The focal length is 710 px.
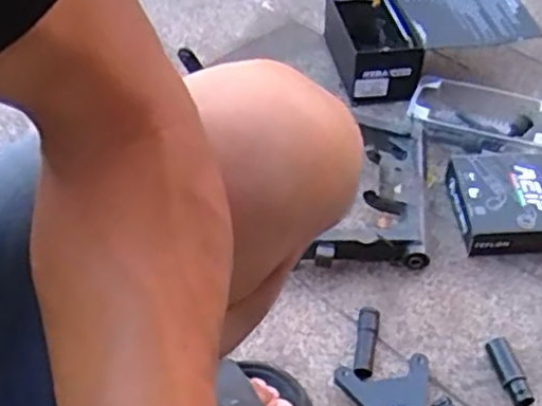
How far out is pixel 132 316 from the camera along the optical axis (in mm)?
294

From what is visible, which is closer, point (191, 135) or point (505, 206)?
point (191, 135)

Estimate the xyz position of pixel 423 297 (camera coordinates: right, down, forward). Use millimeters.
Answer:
(176, 109, 794)

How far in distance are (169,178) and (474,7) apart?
0.897m

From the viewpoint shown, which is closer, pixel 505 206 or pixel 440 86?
pixel 505 206

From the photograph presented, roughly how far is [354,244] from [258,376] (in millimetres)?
194

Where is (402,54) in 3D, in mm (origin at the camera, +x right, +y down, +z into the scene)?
(188, -211, 998)

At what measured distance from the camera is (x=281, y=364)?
2.441ft

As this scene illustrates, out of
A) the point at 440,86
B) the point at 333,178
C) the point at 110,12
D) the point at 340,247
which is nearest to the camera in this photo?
the point at 110,12

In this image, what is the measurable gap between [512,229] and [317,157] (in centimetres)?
51.9

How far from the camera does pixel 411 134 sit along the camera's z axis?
3.051ft

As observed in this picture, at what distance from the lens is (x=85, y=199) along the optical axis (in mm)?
306

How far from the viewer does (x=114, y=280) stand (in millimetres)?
298

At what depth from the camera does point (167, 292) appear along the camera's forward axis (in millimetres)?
298

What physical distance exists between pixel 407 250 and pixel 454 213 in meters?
0.102

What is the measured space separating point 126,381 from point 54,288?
56 mm

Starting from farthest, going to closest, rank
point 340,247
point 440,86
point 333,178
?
point 440,86 > point 340,247 > point 333,178

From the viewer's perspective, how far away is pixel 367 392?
2.289 feet

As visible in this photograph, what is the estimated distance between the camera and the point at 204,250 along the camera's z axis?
12.04 inches

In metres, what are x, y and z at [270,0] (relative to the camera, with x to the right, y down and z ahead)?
(0.002, -0.342, 1.225)

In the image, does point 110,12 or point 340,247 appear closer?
point 110,12

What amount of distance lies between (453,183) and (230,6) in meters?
0.540

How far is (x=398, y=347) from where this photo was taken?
0.751m
